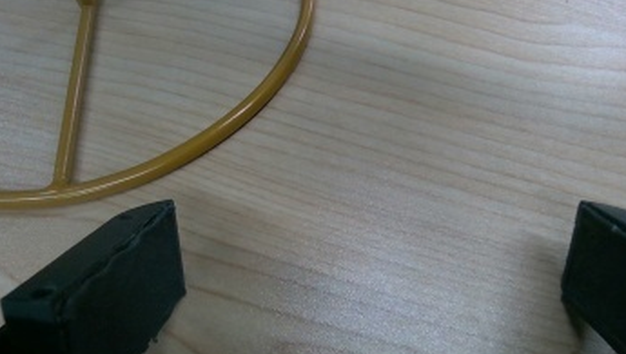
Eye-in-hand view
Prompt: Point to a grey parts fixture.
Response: not in this picture

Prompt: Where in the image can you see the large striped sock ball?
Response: no large striped sock ball visible

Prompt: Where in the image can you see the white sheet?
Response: white sheet not visible

